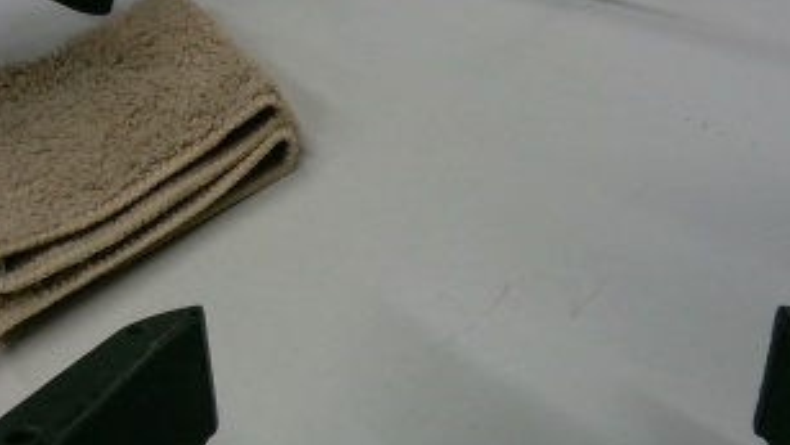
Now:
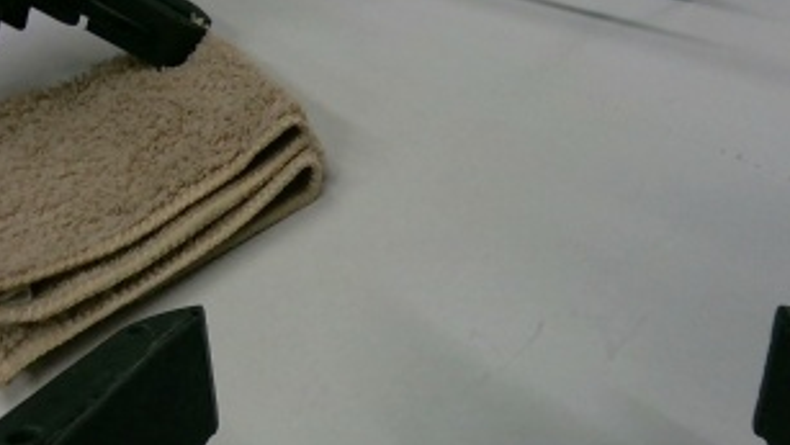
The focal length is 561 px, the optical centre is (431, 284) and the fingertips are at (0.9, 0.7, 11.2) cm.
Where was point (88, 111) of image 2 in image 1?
[66, 90]
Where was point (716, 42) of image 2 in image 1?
[687, 16]
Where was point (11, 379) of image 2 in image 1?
out of view
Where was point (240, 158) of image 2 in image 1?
[213, 135]
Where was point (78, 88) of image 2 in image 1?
[55, 64]
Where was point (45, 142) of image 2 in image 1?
[22, 120]
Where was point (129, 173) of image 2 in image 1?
[104, 150]
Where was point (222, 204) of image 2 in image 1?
[196, 180]
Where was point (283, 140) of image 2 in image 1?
[258, 119]
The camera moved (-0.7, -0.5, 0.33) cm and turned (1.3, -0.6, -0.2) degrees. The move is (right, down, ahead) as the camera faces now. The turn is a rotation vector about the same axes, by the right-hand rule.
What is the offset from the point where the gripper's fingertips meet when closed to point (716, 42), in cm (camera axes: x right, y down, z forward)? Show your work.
In image 1: (687, 16)
Lens distortion: small
Corrected for the turn = (687, 16) rotated by (-1.3, 0.6, 0.2) degrees = (692, 31)
Shift in x = 692 - 716 = -24 px
Pixels from centre = 692 - 431 = 261 px
Depth = (focal length * move right - pixels from centre * move ahead) / shift = (561 * (-0.7) - 261 * 0.33) / (-24) = (-392.7 - 86.13) / (-24) = -478.83 / (-24) = 20.0 cm
Right of the camera: about 10.3 cm
Down from the camera: about -8.7 cm
Offset = (right, down, depth) - fingertips = (10.3, -8.7, 20.0) - (0.9, 0.7, 11.2) = (9.4, -9.4, 8.8) cm
Would the fingertips close on that exact spot? no
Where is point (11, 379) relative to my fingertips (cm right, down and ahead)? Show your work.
In image 1: out of view, so can't triangulate
Estimated depth: about 15.9 cm
Right of the camera = (x - centre x) * depth / focal length = (11 - 431) * 15.9 / 561 = -11.9 cm
Down from the camera = (y - centre y) * depth / focal length = (379 - 284) * 15.9 / 561 = 2.7 cm
Offset = (right, down, depth) - fingertips = (-11.9, 2.7, 15.9) - (0.9, 0.7, 11.2) = (-12.8, 2.0, 4.7) cm
Would the fingertips close on that exact spot? no
